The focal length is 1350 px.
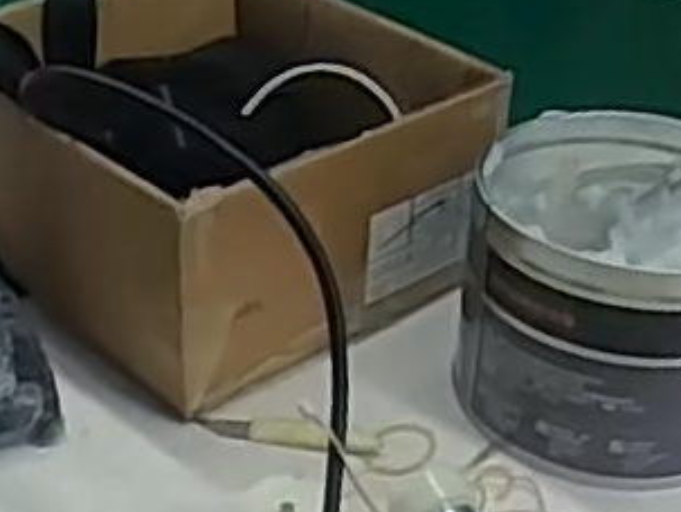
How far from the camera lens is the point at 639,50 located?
1378mm

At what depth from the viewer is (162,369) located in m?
0.549

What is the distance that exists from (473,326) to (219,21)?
0.241 m

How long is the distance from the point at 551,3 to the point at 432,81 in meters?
0.879

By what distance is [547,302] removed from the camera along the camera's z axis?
51.2 cm

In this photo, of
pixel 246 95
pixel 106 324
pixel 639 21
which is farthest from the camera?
pixel 639 21

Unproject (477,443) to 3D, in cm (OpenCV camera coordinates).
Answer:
(5.5, 7.5, 54.4)

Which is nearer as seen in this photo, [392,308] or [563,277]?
[563,277]

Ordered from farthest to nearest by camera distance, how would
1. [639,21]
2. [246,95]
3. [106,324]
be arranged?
[639,21]
[246,95]
[106,324]

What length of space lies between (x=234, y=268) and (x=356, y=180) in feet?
0.219

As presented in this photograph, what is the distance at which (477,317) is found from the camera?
0.545 meters

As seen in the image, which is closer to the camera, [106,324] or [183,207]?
[183,207]

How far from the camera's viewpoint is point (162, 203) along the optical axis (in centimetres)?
50.1

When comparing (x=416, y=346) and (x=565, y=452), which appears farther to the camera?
(x=416, y=346)

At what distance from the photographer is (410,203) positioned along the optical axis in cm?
58.7

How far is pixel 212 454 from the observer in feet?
1.742

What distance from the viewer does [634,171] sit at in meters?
0.588

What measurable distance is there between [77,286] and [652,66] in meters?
0.920

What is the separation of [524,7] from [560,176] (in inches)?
36.89

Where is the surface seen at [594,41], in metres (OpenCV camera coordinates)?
(0.268, -0.227, 1.422)

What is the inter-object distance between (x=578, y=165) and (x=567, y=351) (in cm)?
10.8

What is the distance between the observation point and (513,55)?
1.523 metres

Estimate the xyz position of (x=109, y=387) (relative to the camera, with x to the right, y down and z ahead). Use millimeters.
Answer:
(-96, 54, 563)
